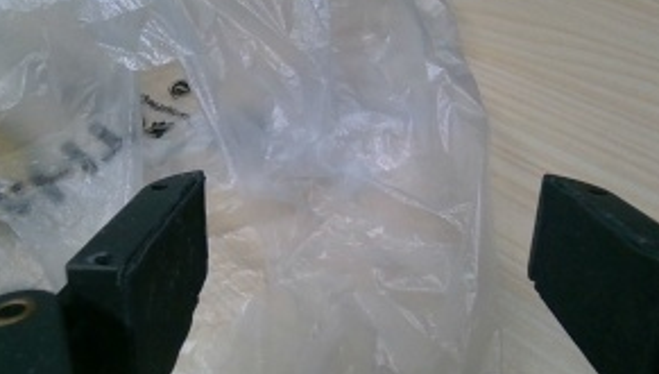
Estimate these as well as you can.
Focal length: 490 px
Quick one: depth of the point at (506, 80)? Estimated at 25.1 cm.
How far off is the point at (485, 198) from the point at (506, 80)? Just about 8.7 cm.
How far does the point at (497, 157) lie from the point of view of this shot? It's about 22.4 cm away.
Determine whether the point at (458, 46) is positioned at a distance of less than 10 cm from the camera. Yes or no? no
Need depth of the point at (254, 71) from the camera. Approximately 22.4 cm.
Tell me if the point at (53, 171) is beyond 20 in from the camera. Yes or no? no
